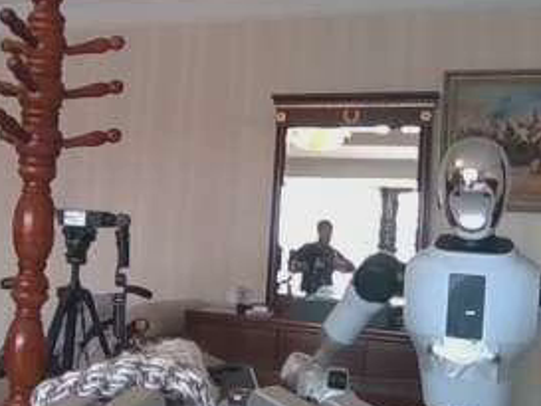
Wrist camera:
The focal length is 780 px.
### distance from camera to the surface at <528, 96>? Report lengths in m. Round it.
3.5 metres or so.

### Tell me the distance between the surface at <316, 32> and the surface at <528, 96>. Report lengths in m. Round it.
It comes to 1.0 metres.

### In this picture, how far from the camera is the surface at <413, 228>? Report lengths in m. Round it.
Its depth is about 3.6 metres.

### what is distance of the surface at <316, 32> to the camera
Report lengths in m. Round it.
Around 3.8 metres.

